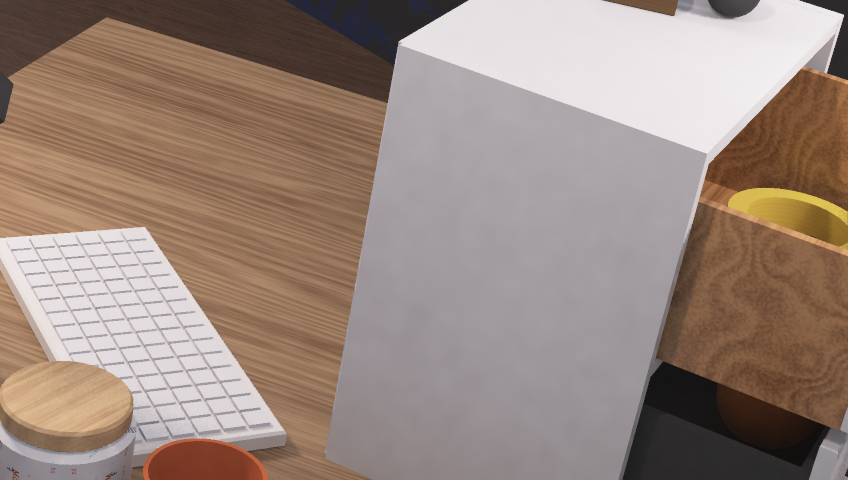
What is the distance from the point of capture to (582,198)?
3.712 ft

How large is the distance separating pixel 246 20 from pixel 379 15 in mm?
336

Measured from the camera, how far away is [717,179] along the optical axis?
4.638ft

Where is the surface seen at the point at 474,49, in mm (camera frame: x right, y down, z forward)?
(32, -121, 1166)

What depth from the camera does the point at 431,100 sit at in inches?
45.43

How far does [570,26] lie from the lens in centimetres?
123.2

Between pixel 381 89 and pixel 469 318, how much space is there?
3052 mm

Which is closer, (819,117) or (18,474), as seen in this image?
(18,474)

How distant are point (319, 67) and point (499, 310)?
10.275 feet

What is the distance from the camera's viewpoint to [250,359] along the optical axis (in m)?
1.394

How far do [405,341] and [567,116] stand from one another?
0.208 m

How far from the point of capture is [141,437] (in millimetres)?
1257

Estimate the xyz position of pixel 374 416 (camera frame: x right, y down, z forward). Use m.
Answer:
(-0.034, 0.122, 1.264)

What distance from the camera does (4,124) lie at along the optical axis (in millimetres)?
1669

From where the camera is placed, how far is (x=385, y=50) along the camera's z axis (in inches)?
172.09

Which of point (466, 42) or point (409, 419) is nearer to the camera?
point (466, 42)

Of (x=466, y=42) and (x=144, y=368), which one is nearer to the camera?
(x=466, y=42)
